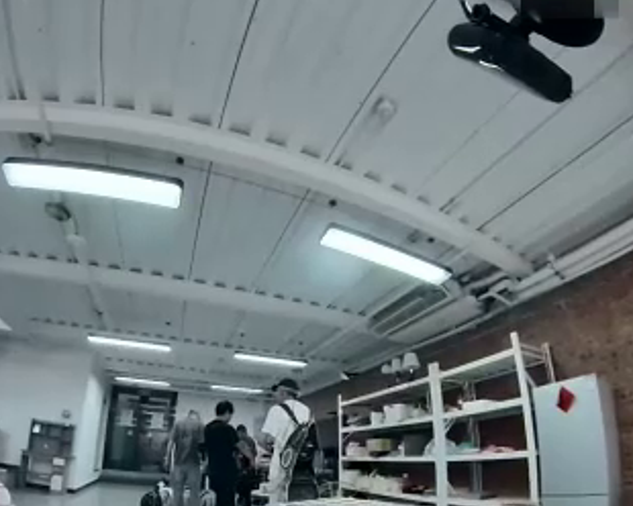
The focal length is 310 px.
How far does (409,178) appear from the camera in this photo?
7.679 feet

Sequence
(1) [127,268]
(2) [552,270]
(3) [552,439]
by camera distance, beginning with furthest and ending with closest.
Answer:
(1) [127,268]
(2) [552,270]
(3) [552,439]

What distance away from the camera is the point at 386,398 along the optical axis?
12.483 ft

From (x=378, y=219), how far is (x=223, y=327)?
9.357 ft

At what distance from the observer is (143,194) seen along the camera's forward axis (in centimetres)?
181.0

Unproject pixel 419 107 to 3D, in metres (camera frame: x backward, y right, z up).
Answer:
(-1.888, 0.618, 0.902)

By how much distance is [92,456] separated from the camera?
3.81 metres

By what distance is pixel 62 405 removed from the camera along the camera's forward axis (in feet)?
12.08

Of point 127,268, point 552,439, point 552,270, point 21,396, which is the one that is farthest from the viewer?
point 21,396

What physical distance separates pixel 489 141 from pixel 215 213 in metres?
2.08

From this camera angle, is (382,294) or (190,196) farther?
(382,294)

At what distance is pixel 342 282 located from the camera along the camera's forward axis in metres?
3.54

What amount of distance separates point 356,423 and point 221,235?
3.35 m

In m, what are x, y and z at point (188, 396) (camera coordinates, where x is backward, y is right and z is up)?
(-4.832, -2.335, -2.531)

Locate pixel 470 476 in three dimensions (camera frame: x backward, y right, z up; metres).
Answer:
(-2.593, 1.788, -2.278)

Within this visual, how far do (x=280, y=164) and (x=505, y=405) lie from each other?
258.5cm

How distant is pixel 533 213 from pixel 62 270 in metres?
4.63

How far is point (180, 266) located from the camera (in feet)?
10.18

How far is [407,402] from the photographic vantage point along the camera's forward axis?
150.02 inches

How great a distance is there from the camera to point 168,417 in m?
4.48

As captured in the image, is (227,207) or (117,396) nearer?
(227,207)

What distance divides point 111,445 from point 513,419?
6003 mm
